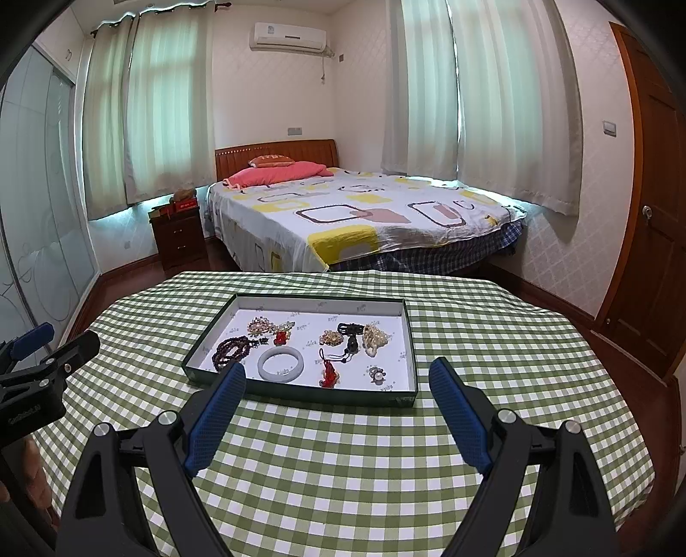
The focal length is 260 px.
**Question:** I want the one farther from the camera, the surface at (355, 75) or the surface at (136, 327).
**Answer:** surface at (355, 75)

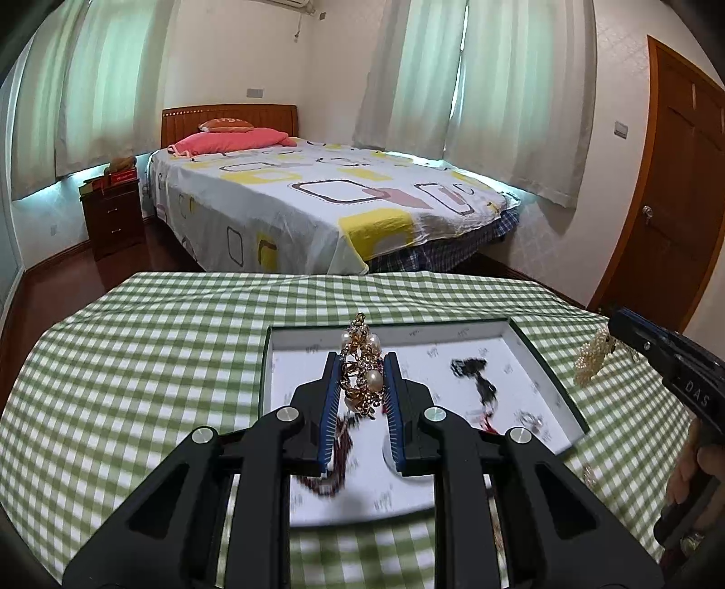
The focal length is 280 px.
**Question:** I want the one farther from the camera, the surface at (285, 437) or the surface at (181, 368).
**Answer:** surface at (181, 368)

